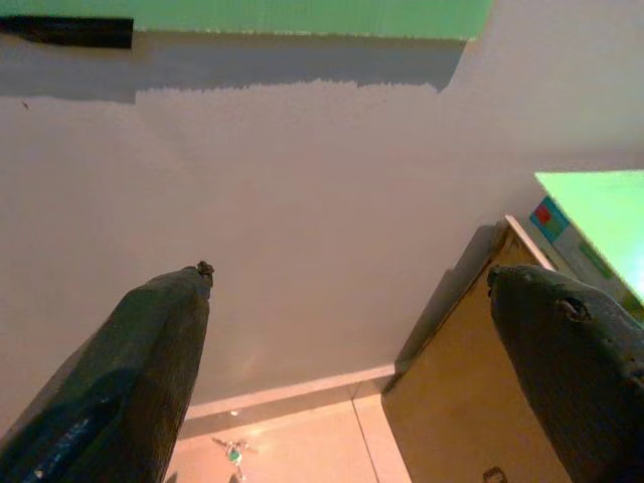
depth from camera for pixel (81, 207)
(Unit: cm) I'd say 31.8 cm.
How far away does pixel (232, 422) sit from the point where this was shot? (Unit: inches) Estimated at 29.5 in.
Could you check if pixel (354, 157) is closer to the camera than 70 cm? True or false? True.
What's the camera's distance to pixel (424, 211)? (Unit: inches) It's about 17.8 in away.
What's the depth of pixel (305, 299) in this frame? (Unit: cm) Depth: 51.8 cm.
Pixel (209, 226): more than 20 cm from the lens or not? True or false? True.
